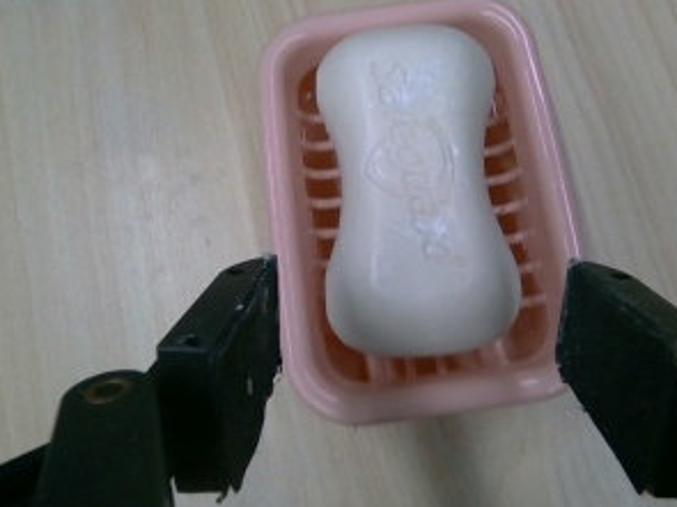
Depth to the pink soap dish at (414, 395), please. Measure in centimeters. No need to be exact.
It's about 13 cm away.
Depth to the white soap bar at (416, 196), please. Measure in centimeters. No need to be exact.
It's about 12 cm away.
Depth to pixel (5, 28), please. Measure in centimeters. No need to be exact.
It's about 21 cm away.
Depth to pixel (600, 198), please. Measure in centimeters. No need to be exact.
It's about 17 cm away.
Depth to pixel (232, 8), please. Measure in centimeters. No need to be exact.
It's about 20 cm away.
